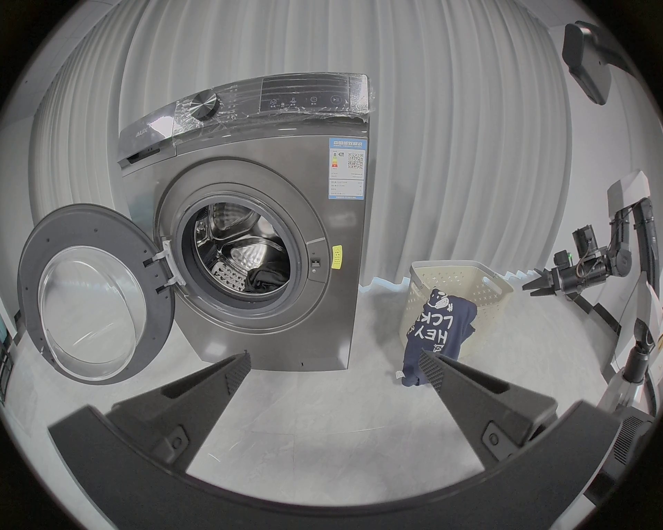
How far back is the dark garment near column 267, row 276 relative to the spot at pixel column 364, row 168, as seen by the camera?
Roughly 25.6 cm.
What's the distance from my viewpoint to the spot at pixel column 340, row 397?
Roughly 52.3 cm from the viewpoint.
Is it the case that the spot at pixel column 435, row 266 is closer to the camera than the spot at pixel column 488, row 240? True or false?
true
Please report the distance between the lens and the spot at pixel column 427, row 193.
I'd estimate 86.3 cm.
Say the depth of the spot at pixel column 233, row 298.
Somewhere near 48.5 cm.
What distance separates the spot at pixel column 386, row 310 from the camera?
The camera is 91.9 cm from the spot at pixel column 386, row 310.
